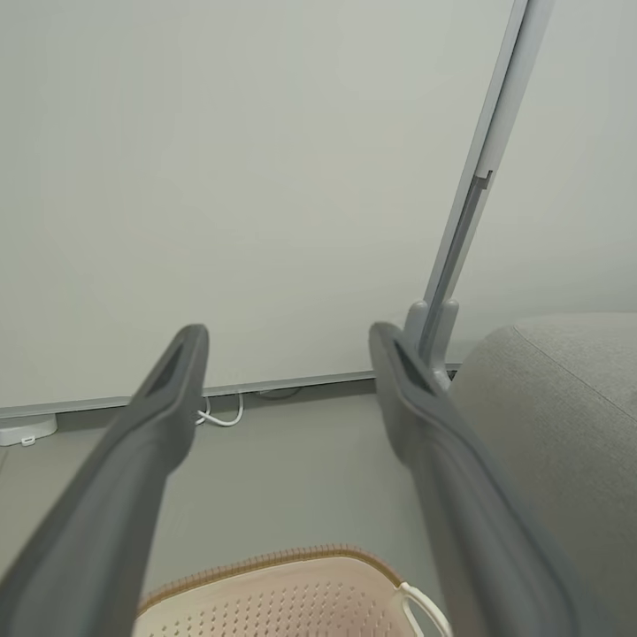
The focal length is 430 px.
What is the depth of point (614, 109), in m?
0.78
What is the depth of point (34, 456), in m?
0.68
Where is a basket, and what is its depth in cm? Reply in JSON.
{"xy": [324, 589], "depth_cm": 46.1}
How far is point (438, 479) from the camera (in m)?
0.07
